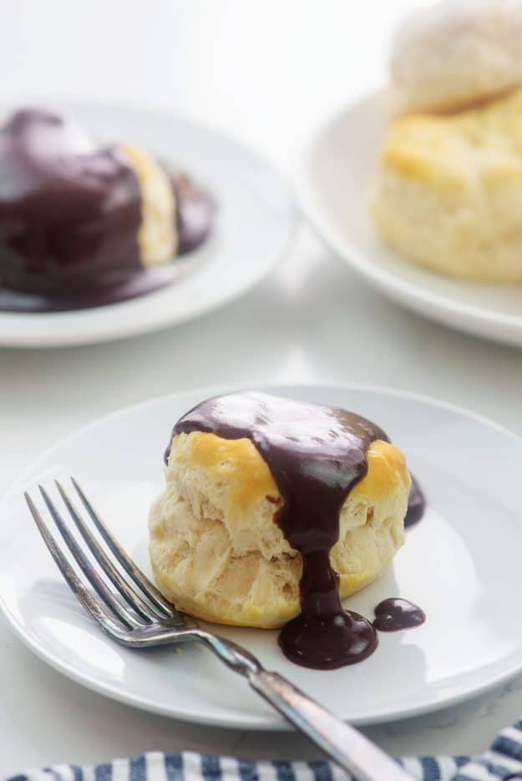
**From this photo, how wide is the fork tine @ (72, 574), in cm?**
Approximately 0.3 centimetres.

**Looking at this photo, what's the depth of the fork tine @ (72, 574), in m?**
It's roughly 0.438 metres from the lens.

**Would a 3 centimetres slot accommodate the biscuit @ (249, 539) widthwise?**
No.

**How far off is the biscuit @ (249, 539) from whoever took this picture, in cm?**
About 42.8 centimetres.

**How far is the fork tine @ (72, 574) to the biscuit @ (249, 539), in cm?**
I'd say 4.7 centimetres.

